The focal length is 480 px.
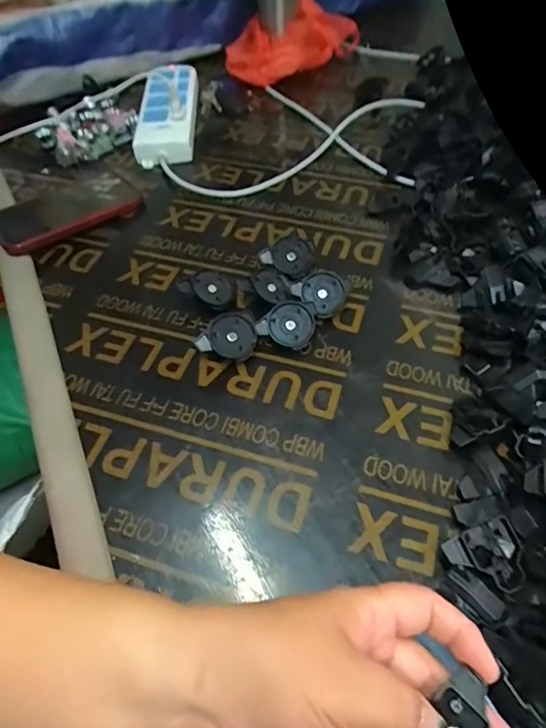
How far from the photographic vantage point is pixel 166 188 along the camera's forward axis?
624 mm

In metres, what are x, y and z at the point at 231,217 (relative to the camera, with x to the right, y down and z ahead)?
(-0.049, -0.173, 0.565)

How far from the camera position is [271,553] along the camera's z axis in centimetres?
34.6

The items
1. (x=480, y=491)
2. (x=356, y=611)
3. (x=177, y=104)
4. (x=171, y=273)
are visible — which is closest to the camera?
(x=356, y=611)

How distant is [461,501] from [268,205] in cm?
39.6

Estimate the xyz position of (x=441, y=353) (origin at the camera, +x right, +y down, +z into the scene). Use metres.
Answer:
(0.155, -0.010, 0.443)

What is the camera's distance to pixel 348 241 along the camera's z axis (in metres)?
0.534

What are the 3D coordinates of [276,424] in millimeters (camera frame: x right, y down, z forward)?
(3, 51, 405)

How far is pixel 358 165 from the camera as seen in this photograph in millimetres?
625

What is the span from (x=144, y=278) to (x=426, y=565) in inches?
14.98

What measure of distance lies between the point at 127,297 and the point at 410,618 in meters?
0.389

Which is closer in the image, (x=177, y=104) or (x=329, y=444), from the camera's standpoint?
(x=329, y=444)

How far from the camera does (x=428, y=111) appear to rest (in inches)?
25.76

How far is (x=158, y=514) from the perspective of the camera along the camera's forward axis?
36.5 centimetres

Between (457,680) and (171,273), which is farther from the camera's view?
(171,273)

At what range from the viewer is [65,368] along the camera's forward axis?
446 mm

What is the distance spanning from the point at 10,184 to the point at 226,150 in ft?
1.036

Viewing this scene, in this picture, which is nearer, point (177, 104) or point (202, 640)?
point (202, 640)

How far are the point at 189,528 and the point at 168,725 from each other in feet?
0.492

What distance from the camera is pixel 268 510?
14.23 inches

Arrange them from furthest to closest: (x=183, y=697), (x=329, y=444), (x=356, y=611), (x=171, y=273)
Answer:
(x=171, y=273) > (x=329, y=444) > (x=356, y=611) > (x=183, y=697)

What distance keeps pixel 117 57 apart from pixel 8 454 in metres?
0.777

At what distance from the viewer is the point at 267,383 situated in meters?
0.428
